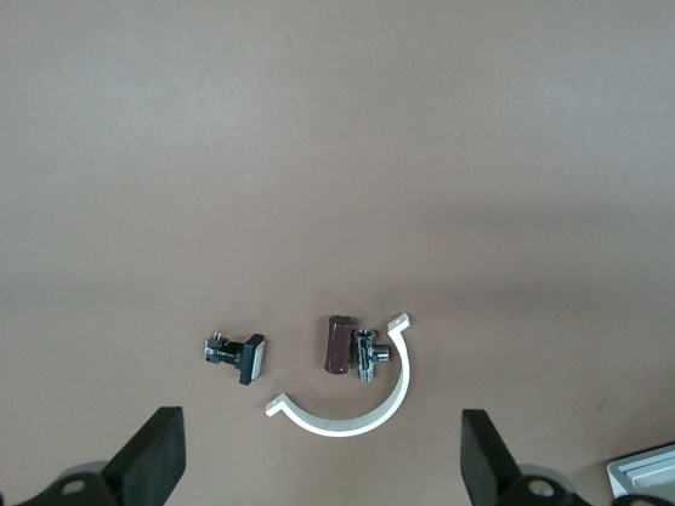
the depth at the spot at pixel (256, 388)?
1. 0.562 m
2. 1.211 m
1
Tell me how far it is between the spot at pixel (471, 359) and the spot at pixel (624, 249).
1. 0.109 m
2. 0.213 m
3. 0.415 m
2
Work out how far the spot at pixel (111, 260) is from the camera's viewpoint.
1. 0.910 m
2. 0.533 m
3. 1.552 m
2
